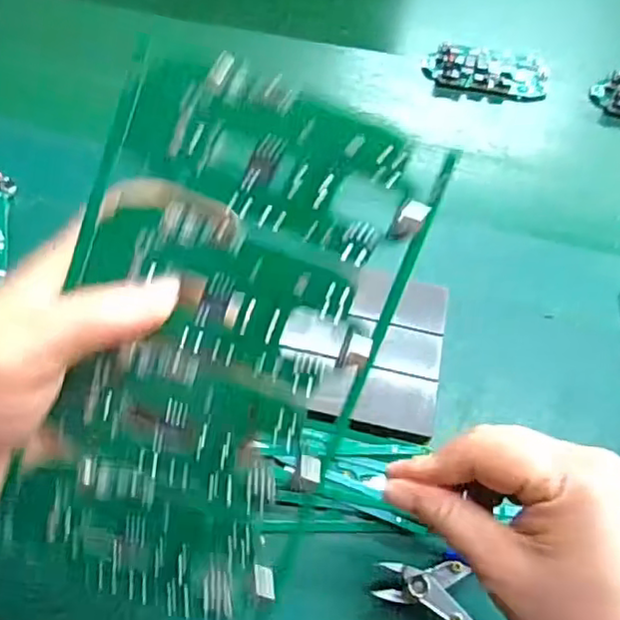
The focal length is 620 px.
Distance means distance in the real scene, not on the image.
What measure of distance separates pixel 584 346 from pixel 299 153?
0.272m

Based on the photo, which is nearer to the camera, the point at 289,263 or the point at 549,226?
the point at 289,263

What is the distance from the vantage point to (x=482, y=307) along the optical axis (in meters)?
0.398

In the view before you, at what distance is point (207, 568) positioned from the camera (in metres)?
0.229

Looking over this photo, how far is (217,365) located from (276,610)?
0.550ft

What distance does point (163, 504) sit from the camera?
0.224 metres

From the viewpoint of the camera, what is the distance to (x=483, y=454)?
0.243 m

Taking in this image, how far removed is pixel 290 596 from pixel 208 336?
0.571ft

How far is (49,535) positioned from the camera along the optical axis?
0.220 metres

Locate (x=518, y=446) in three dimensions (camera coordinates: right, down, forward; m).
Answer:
(0.078, 0.052, 0.239)

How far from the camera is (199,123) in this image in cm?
20.2

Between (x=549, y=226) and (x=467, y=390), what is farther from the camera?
(x=549, y=226)

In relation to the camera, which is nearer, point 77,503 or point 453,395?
point 77,503

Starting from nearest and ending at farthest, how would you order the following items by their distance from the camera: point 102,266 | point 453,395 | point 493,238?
point 102,266
point 453,395
point 493,238

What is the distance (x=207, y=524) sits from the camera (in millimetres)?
226

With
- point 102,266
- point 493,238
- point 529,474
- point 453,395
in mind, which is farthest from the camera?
point 493,238

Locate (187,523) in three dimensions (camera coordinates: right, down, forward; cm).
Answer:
(-4.6, 8.0, 22.7)

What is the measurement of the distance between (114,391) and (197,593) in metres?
0.084

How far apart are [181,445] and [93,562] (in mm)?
57

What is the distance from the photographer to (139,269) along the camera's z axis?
0.208 m

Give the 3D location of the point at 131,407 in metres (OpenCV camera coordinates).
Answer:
(-0.064, 0.035, 0.216)

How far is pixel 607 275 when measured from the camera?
0.427 metres

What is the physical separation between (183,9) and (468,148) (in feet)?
0.801
